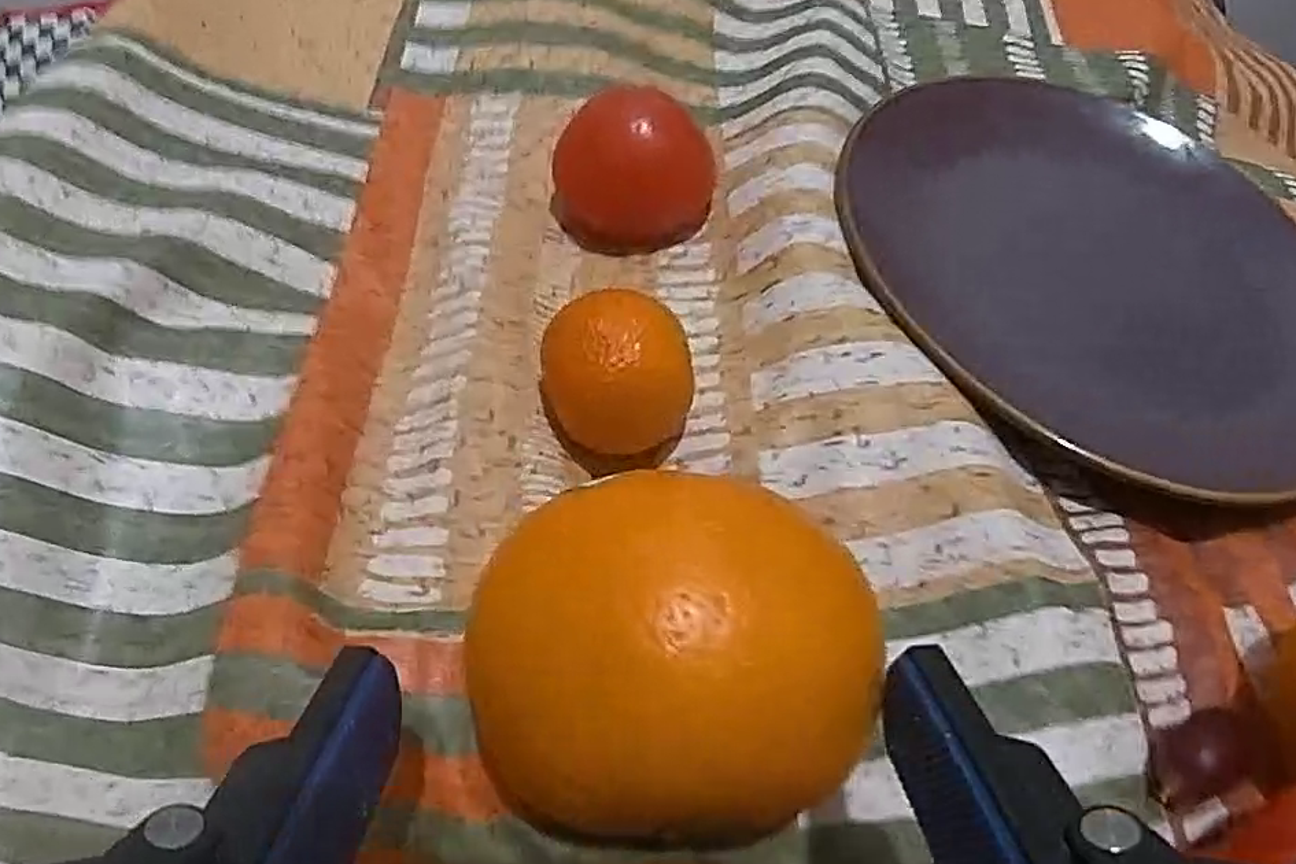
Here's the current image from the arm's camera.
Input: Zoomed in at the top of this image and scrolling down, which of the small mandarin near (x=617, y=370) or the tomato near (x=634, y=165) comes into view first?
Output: the tomato
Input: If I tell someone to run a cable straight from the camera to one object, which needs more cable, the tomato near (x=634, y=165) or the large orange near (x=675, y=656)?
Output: the tomato
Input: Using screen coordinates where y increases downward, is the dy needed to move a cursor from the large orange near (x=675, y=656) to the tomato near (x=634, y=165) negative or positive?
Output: negative
